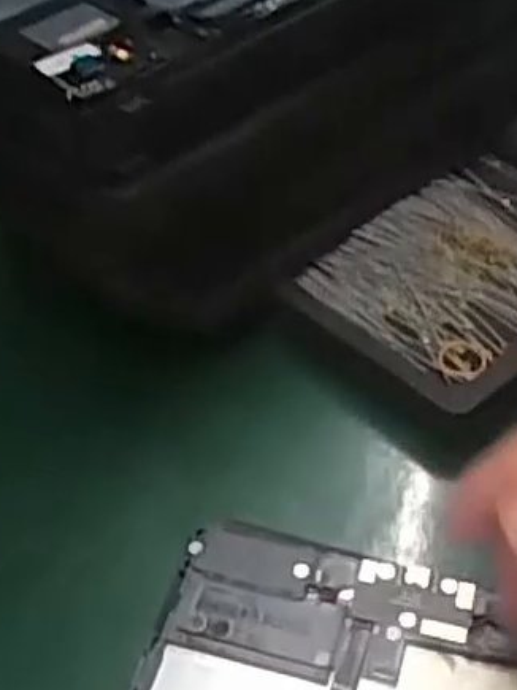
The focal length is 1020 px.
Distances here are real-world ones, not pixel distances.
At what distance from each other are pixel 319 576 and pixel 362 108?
20.5cm

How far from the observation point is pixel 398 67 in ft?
1.400

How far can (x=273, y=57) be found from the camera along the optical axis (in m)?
0.375

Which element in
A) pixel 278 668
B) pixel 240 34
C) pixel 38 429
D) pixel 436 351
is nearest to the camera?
pixel 278 668

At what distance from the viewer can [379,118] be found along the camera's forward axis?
43.9 cm

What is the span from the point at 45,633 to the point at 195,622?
0.634ft

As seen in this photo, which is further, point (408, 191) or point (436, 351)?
point (408, 191)

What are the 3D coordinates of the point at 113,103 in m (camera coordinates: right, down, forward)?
(-0.048, -0.079, 0.338)

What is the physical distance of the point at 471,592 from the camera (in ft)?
1.026

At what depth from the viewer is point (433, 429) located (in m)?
0.389

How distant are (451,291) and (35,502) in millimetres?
208

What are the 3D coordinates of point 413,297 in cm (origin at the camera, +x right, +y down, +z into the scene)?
(6.4, -2.0, 42.2)

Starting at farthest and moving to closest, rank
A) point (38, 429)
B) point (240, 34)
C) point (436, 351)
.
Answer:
point (38, 429), point (436, 351), point (240, 34)

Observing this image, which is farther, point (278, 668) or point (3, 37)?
point (3, 37)

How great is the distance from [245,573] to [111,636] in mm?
181

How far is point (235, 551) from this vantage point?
327mm

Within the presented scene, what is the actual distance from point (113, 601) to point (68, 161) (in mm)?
220

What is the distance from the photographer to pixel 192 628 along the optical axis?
31.0 cm

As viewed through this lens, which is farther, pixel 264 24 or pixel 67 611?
pixel 67 611

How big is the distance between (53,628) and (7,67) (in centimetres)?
25.9

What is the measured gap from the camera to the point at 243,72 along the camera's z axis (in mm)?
366

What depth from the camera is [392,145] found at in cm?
45.3

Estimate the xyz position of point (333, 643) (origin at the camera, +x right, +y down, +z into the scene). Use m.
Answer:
(0.023, 0.090, 0.304)
